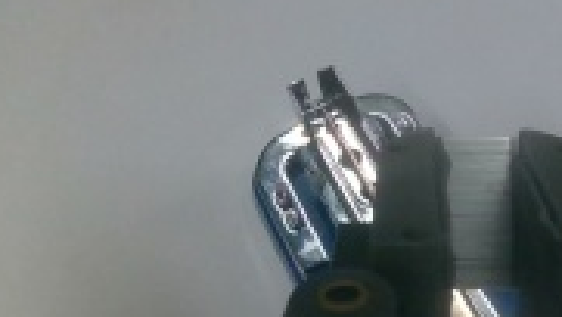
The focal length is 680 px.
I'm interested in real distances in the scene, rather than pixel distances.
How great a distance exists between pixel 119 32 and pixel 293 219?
4.79 inches

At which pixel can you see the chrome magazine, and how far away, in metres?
[324,138], 0.188 metres

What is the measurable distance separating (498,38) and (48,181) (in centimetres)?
16.2

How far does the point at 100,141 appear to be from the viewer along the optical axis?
24.9cm

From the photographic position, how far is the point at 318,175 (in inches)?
7.52

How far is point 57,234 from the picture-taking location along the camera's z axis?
23.3 cm

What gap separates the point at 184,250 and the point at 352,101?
7.2 centimetres

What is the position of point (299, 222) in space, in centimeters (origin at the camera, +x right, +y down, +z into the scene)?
(0.6, 1.8, 19.5)

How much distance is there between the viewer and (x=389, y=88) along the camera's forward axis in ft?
0.762

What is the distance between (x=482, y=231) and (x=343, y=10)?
7.01 inches

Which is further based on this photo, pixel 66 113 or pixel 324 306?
pixel 66 113

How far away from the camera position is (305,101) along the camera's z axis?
19.2cm

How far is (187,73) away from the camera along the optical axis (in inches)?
10.12

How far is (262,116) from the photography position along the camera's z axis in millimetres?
239

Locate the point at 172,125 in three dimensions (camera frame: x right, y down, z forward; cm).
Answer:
(-3.6, -1.1, 24.6)

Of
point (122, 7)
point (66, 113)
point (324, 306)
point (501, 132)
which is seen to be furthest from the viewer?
point (122, 7)

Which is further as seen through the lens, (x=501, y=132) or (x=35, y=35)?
(x=35, y=35)

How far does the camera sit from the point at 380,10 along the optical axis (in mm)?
252
